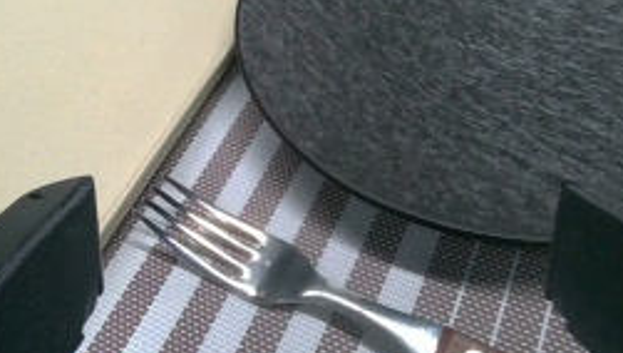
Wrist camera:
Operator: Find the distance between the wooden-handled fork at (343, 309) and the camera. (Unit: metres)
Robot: About 0.174 meters.
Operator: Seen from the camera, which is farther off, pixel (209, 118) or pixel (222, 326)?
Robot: Pixel (209, 118).
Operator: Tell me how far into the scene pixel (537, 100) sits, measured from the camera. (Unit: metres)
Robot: About 0.206 meters.
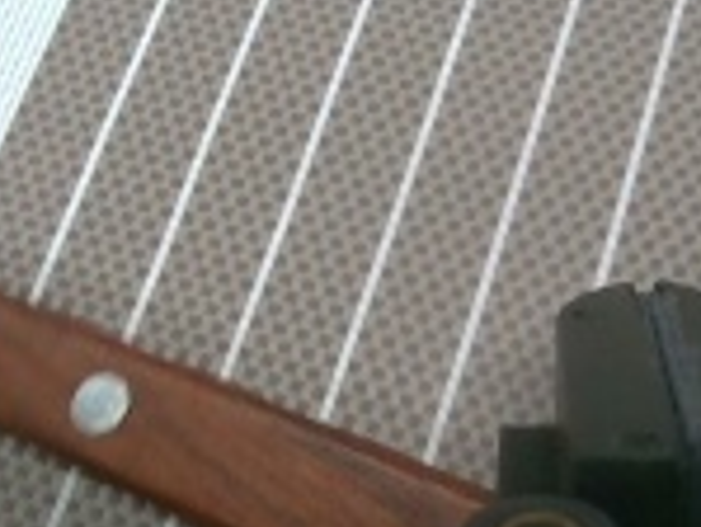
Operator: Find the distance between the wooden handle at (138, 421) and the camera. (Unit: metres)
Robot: About 0.109 meters.
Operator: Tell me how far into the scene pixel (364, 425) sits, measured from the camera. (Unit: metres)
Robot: About 0.115 meters.
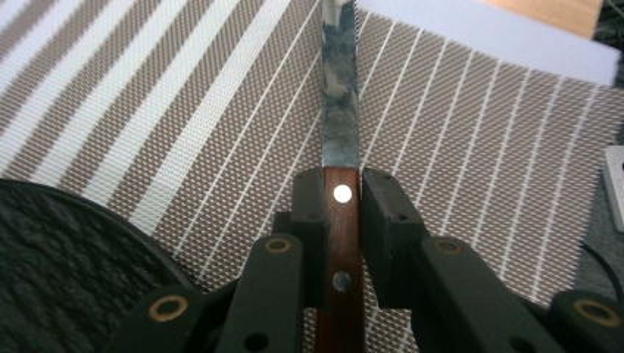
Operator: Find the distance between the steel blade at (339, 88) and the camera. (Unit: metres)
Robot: About 0.111 meters.
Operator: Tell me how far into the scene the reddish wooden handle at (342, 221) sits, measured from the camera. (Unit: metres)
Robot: About 0.093 meters.
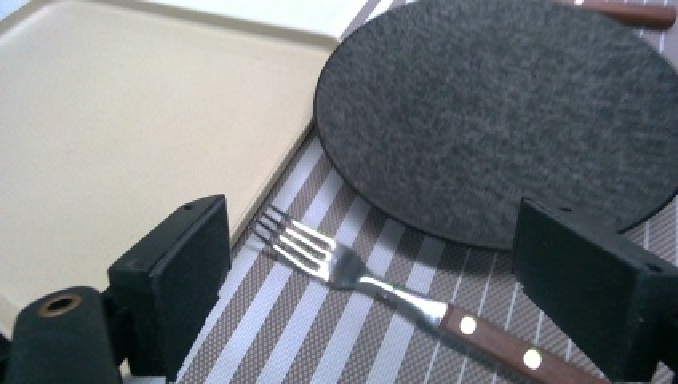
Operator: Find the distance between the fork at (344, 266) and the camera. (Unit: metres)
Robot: About 0.184 meters.
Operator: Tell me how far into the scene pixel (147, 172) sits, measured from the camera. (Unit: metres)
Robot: About 0.237 meters.
